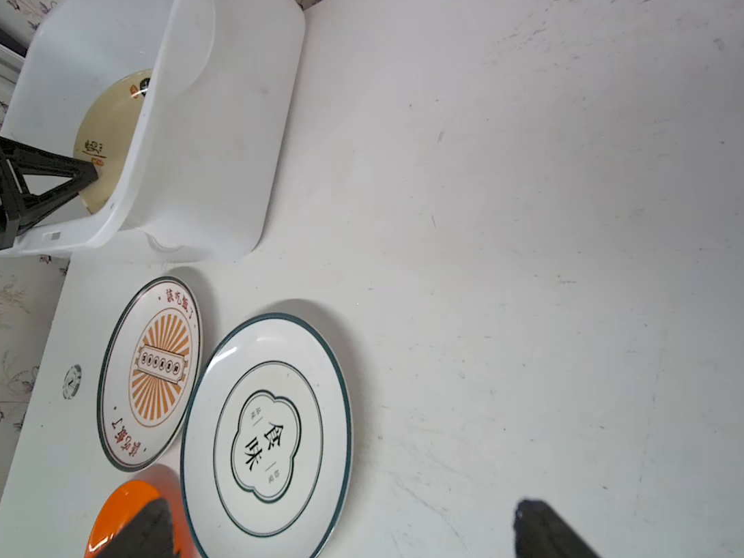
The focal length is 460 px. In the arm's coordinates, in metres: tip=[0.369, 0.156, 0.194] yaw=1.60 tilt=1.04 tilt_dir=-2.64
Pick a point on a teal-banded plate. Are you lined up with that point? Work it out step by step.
Teal-banded plate: pixel (269, 433)
Spot straight below the gripper: (564, 490)
Error right in the image ≈ -0.205 m
Error up in the image ≈ 0.035 m
Image right, in the arm's axes = (cos(yaw), sin(yaw)) = (cos(1.60), sin(1.60)) = (-0.029, 1.000)
Image up, in the arm's axes = (-sin(yaw), cos(yaw)) = (-1.000, -0.029)
Move = error right × image right + error up × image up = -0.205 × (-0.029, 1.000) + 0.035 × (-1.000, -0.029) = (-0.029, -0.206) m
Target = tip + move = (0.369, 0.156) + (-0.029, -0.206) = (0.340, -0.050) m
Length of the move = √((-0.029)² + (-0.206)²) = 0.208 m
Lined up (within 0.02 m)? 0.208 ≥ 0.02, so no
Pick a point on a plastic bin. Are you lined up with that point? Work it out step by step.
Plastic bin: pixel (183, 4)
Spot straight below the gripper: (564, 490)
Error right in the image ≈ -0.170 m
Error up in the image ≈ 0.307 m
Image right, in the arm's axes = (cos(yaw), sin(yaw)) = (cos(1.60), sin(1.60)) = (-0.029, 1.000)
Image up, in the arm's axes = (-sin(yaw), cos(yaw)) = (-1.000, -0.029)
Move = error right × image right + error up × image up = -0.170 × (-0.029, 1.000) + 0.307 × (-1.000, -0.029) = (-0.302, -0.179) m
Target = tip + move = (0.369, 0.156) + (-0.302, -0.179) = (0.067, -0.023) m
Length of the move = √((-0.302)² + (-0.179)²) = 0.351 m
Lined up (within 0.02 m)? 0.351 ≥ 0.02, so no
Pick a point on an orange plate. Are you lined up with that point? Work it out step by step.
Orange plate: pixel (160, 484)
Spot straight below the gripper: (564, 490)
Error right in the image ≈ -0.347 m
Error up in the image ≈ 0.000 m
Image right, in the arm's axes = (cos(yaw), sin(yaw)) = (cos(1.60), sin(1.60)) = (-0.029, 1.000)
Image up, in the arm's axes = (-sin(yaw), cos(yaw)) = (-1.000, -0.029)
Move = error right × image right + error up × image up = -0.347 × (-0.029, 1.000) + 0.000 × (-1.000, -0.029) = (0.010, -0.347) m
Target = tip + move = (0.369, 0.156) + (0.010, -0.347) = (0.379, -0.191) m
Length of the move = √(0.010² + (-0.347)²) = 0.347 m
Lined up (within 0.02 m)? 0.347 ≥ 0.02, so no
